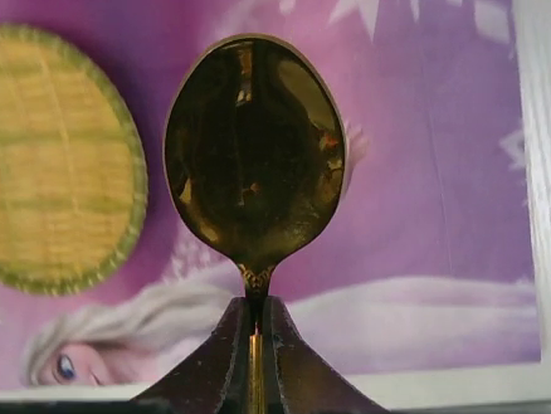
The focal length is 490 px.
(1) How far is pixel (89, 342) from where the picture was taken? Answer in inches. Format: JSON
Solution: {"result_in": 14.4}
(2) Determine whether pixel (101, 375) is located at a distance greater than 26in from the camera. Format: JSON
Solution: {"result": false}
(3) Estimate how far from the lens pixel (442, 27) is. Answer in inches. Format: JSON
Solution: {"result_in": 10.5}
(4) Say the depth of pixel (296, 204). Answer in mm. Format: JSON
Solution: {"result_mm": 124}
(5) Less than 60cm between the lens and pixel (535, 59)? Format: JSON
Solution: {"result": true}
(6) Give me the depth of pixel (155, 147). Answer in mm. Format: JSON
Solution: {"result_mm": 318}
